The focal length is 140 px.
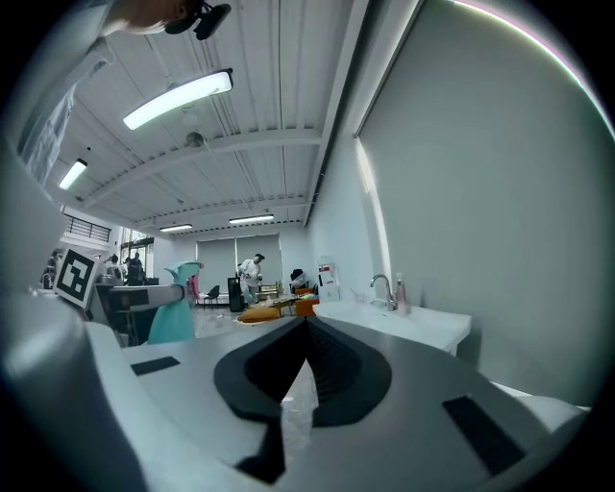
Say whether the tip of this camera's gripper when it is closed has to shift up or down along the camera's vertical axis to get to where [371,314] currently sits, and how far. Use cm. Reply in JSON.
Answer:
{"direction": "down", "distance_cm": 42.2}

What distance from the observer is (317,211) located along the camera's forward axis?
3327 mm

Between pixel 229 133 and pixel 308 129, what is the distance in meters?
1.053

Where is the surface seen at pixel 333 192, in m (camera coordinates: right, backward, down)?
(0.396, -2.048, -0.774)

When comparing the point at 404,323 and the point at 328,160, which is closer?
the point at 404,323

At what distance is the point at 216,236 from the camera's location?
423.8 centimetres

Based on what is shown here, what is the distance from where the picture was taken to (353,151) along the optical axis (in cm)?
138.9

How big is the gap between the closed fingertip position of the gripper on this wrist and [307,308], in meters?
2.682

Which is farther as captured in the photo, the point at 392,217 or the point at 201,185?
the point at 201,185

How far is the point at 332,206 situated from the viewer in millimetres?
2154

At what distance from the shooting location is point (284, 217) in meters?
4.352

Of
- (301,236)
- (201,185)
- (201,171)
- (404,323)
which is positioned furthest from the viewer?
(301,236)

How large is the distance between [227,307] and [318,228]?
3924mm

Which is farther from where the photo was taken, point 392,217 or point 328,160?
point 328,160

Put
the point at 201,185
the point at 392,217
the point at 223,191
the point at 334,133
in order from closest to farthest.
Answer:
the point at 392,217 → the point at 334,133 → the point at 201,185 → the point at 223,191

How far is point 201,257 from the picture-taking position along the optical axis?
413.8 centimetres

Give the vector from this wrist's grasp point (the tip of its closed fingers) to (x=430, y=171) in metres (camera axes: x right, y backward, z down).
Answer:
(0.752, -0.560, -0.499)

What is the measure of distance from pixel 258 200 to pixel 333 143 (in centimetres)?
231.7

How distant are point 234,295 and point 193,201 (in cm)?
289.0

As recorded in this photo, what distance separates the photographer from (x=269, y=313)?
79.71 inches

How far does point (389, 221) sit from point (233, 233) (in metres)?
4.436

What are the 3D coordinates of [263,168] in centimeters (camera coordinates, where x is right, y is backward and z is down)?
(-76.5, -233.9, -135.4)

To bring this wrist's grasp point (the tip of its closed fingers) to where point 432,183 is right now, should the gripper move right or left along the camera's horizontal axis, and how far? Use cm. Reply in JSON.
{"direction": "right", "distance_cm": 75.8}

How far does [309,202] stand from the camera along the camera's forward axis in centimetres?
338.1

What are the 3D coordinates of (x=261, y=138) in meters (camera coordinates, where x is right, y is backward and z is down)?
(-0.568, -1.543, -1.337)

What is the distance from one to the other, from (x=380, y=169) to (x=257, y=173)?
2.135 m

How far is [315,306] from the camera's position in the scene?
1254 millimetres
